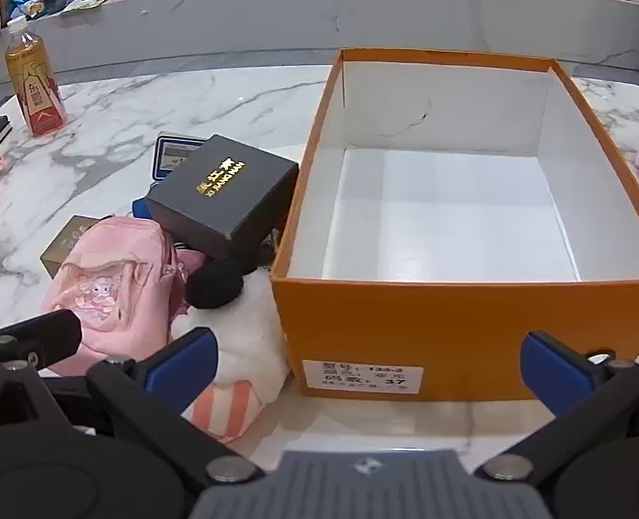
Give me the range from the camera to the surface at x=125, y=423. Answer in a sentence.
Answer: The z-distance from the camera to the surface at x=125, y=423 is 2.9 inches.
Give me the range from the camera to the orange box at pixel x=467, y=332. Answer in a sentence.
Answer: The z-distance from the camera to the orange box at pixel x=467, y=332 is 8.9 inches.
Give me the range from the camera to the surface at x=486, y=83. Answer in a sentence.
Answer: The z-distance from the camera to the surface at x=486, y=83 is 16.1 inches.
Give me the range from the camera to the surface at x=121, y=308. Answer in a sentence.
Answer: The z-distance from the camera to the surface at x=121, y=308 is 10.3 inches.
Give me the range from the camera to the surface at x=291, y=283. Answer in a sentence.
Answer: The z-distance from the camera to the surface at x=291, y=283 is 8.4 inches.
Give me the range from the camera to the surface at x=331, y=426. Answer in a sentence.
Answer: The z-distance from the camera to the surface at x=331, y=426 is 11.1 inches.
Along the viewing direction, how far away is the surface at x=339, y=166? Answer in a sentence.
Answer: By my estimate, the surface at x=339, y=166 is 17.5 inches from the camera.
Depth to the surface at x=573, y=284, please. Answer in a sentence.
Answer: The camera is separated from the surface at x=573, y=284 by 7.7 inches.
